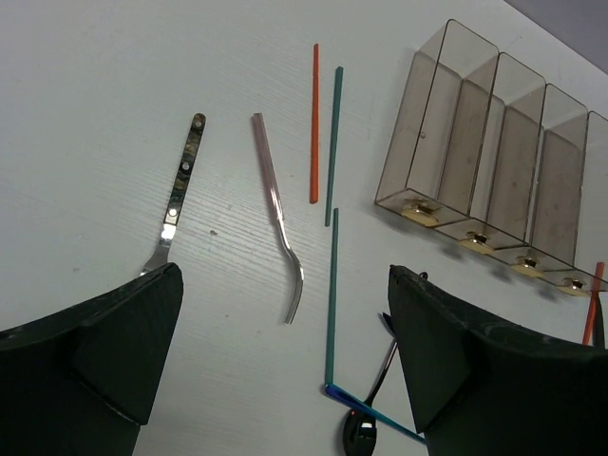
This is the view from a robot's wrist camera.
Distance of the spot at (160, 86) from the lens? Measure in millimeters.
about 360 millimeters
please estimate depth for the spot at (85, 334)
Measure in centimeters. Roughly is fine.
about 8 centimeters
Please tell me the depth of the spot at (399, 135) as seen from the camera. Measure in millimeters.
about 446 millimeters
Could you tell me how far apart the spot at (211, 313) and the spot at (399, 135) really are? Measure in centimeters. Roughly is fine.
about 30 centimeters
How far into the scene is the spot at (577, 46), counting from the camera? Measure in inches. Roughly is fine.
about 23 inches
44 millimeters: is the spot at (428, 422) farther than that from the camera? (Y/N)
Y
